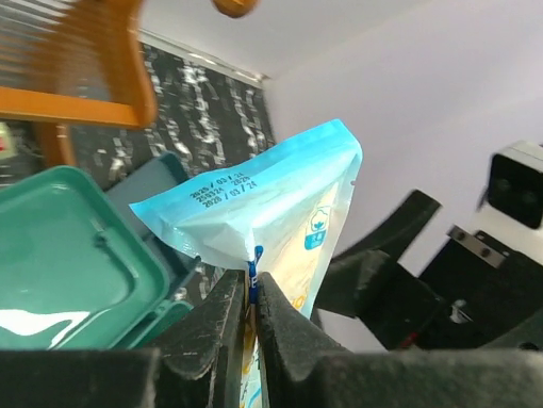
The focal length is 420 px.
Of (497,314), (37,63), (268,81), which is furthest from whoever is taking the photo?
(268,81)

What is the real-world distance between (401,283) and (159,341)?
0.239 m

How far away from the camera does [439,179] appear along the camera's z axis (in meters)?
0.834

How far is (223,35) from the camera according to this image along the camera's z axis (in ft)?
2.557

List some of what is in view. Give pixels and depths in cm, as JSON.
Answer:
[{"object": "blue pouch", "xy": [278, 204], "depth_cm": 14.1}]

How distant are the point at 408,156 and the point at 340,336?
412 mm

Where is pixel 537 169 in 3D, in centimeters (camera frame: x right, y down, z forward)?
(14.8, -1.9, 23.7)

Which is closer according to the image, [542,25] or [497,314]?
[497,314]

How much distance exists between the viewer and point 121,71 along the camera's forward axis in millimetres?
379

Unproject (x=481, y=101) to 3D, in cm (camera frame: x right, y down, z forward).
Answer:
(39.3, -19.1, 80.0)

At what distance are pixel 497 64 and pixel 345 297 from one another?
2.305 feet

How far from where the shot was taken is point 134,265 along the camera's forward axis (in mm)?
401

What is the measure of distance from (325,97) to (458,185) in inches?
13.44

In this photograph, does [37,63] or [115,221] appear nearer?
[37,63]

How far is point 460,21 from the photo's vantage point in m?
0.820

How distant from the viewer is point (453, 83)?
0.824 meters

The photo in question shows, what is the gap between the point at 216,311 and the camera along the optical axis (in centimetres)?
9.7

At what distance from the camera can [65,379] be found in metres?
0.031
